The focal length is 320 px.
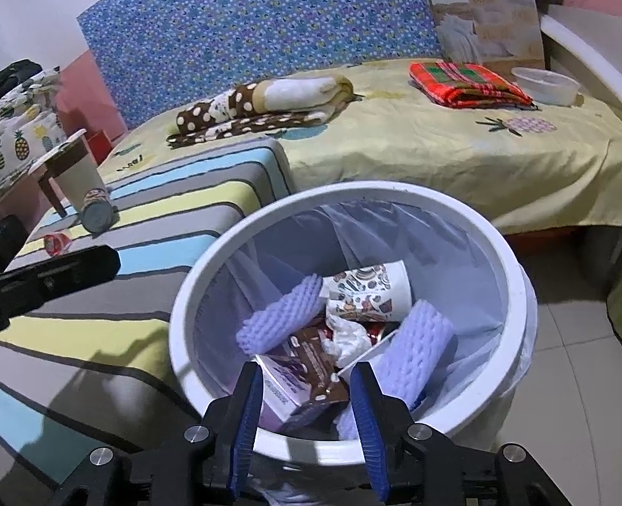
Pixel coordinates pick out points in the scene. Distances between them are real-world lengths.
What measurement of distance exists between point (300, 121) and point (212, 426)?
2.430 ft

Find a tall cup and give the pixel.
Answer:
[75,167]

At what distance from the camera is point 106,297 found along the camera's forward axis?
0.870 ft

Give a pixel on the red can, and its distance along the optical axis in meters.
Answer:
(56, 243), 0.379 meters

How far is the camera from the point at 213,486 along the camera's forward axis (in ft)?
0.18

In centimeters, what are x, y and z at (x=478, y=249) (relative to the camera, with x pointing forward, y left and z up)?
(21.7, -12.4, 0.5)

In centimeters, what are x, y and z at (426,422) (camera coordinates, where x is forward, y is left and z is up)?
(12.1, -5.2, -7.3)

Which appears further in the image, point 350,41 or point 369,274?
point 350,41

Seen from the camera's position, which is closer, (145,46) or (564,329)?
(564,329)

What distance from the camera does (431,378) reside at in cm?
19.3

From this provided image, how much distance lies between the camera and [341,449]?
4.79 inches

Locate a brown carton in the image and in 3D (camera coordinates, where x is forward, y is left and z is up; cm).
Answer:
(306,372), at (23.2, 0.3, -8.9)

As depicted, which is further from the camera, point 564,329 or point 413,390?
point 564,329

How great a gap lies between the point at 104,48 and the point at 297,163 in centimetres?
152.8

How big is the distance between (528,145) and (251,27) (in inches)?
49.45

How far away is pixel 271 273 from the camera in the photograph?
0.31 meters

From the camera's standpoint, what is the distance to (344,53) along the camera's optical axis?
1.24 m

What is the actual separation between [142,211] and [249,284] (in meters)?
0.22

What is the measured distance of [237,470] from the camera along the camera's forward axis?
6.2 cm

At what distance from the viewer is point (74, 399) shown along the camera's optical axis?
17.8cm
